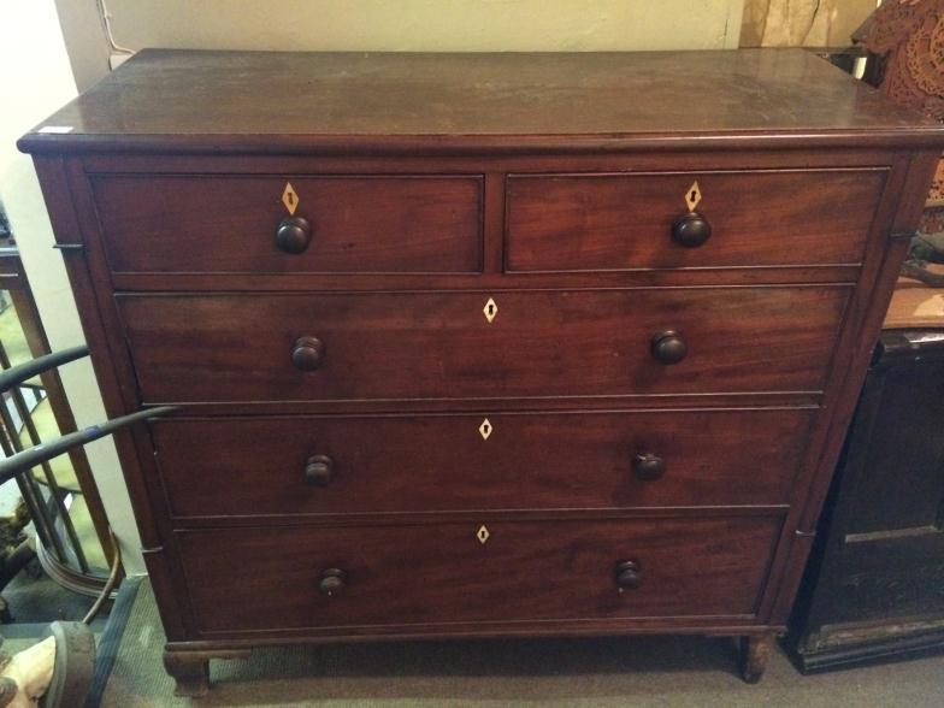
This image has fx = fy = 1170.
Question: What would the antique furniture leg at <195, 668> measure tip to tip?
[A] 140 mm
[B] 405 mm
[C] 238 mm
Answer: A

